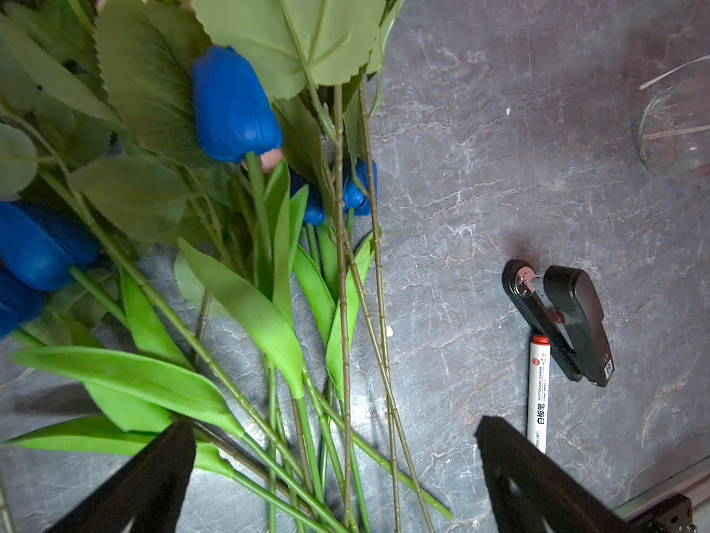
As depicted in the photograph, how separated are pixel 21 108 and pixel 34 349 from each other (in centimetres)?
10.5

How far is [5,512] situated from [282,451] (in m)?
0.15

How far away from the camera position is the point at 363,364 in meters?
0.24

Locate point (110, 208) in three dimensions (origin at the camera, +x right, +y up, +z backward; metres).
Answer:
(-0.090, 0.020, -0.104)

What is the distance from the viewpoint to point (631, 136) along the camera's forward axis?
0.40 metres

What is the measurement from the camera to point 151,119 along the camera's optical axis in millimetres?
121

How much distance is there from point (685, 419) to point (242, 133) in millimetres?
660

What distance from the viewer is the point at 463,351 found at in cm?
28.5

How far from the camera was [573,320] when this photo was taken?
28.0 centimetres

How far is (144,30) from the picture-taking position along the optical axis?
12.9 cm

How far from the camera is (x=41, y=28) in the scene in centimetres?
13.2

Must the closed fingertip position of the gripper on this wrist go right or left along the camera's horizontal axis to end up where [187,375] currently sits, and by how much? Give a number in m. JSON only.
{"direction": "left", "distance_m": 0.091}

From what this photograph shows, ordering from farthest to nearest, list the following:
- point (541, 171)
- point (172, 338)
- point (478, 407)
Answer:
1. point (541, 171)
2. point (478, 407)
3. point (172, 338)

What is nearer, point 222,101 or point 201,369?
point 222,101

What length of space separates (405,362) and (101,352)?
208 mm

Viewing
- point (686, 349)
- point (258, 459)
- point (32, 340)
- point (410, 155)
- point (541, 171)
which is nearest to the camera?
point (32, 340)

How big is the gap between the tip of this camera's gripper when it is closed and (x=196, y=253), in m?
0.09

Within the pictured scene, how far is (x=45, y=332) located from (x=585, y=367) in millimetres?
433

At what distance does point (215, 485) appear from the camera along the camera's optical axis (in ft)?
0.64

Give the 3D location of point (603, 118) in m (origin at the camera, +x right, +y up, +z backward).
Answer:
(0.296, 0.166, -0.377)

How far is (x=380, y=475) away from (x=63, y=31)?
333 mm

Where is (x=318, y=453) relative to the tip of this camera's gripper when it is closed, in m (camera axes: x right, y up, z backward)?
(-0.022, -0.083, -0.131)

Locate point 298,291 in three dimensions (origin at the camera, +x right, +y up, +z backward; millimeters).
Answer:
(-43, -17, -220)

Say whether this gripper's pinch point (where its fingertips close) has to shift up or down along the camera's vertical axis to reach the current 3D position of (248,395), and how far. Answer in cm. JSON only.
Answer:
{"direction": "down", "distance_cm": 3.5}

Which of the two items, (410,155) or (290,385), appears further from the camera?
(410,155)

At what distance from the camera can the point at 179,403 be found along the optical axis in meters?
0.16
